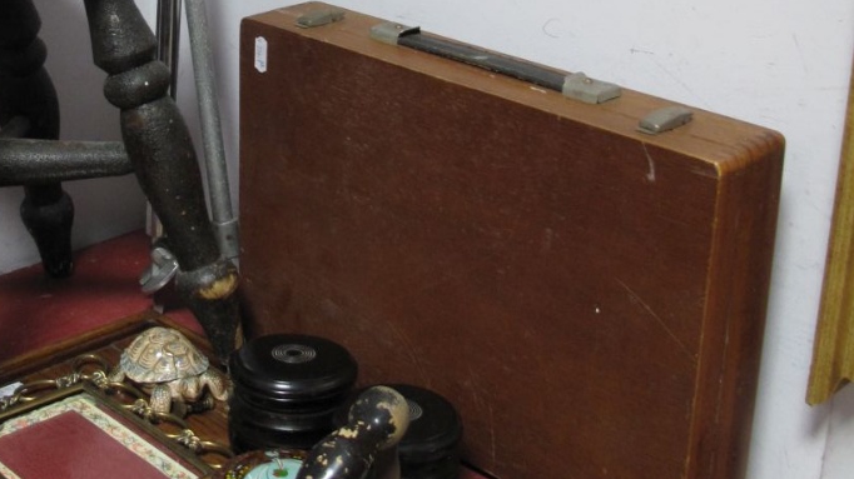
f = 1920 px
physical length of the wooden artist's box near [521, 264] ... 0.4 m
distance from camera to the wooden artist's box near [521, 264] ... 1.2 m
